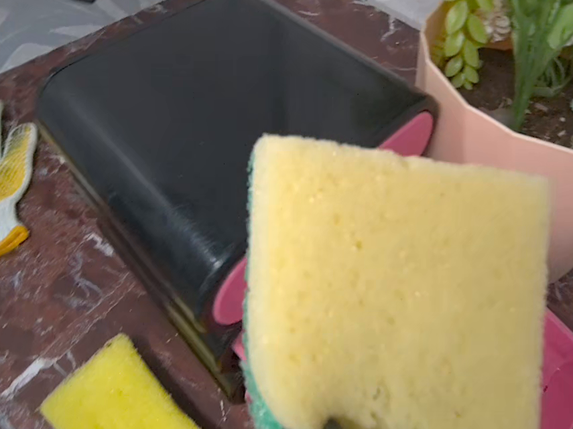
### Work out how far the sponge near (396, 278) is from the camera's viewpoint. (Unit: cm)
9.4 cm

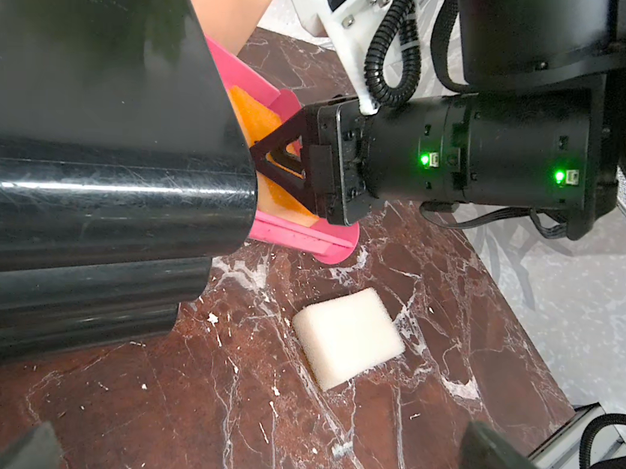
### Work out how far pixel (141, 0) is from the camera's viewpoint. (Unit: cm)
22.2 cm

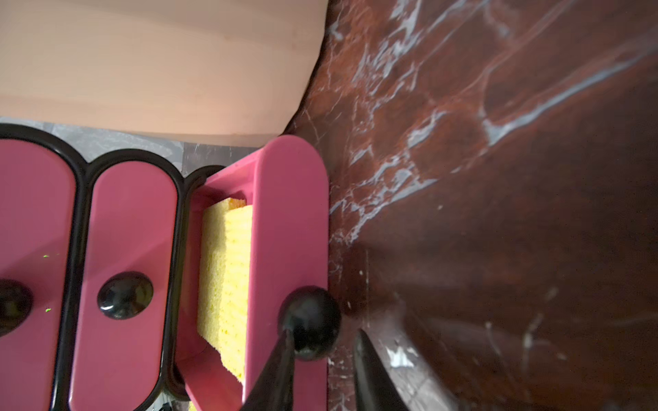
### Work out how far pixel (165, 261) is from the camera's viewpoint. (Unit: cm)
18.5 cm

